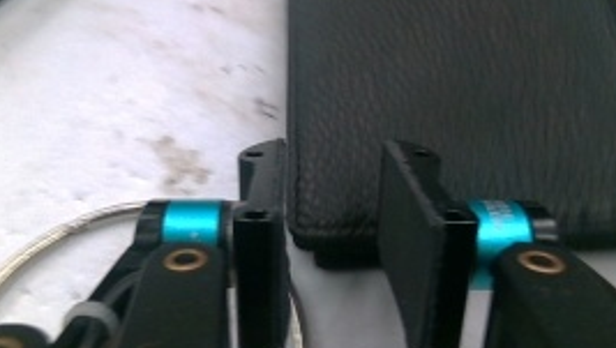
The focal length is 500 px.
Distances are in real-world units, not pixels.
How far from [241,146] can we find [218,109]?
0.016 m

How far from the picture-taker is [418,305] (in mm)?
80

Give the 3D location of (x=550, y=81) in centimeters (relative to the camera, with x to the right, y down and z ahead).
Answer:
(6.1, -2.3, 12.9)

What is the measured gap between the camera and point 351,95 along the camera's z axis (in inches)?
5.28

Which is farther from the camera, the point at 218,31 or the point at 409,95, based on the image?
the point at 218,31

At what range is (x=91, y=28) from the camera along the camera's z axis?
0.172 metres

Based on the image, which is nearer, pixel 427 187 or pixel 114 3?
pixel 427 187

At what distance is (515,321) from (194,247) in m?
0.045

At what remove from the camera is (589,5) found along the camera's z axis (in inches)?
5.77

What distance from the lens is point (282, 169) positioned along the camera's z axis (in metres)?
0.093

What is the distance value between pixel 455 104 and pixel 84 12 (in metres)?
0.133

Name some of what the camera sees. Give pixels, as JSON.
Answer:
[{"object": "wire ring", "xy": [33, 247]}]

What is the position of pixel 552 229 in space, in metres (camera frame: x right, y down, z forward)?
(0.039, 0.009, 0.082)

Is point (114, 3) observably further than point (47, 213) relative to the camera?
Yes

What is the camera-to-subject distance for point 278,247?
0.075 meters

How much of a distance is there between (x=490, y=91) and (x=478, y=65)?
0.033 feet

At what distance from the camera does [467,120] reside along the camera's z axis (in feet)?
0.404

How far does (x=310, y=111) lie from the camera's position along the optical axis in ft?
0.434
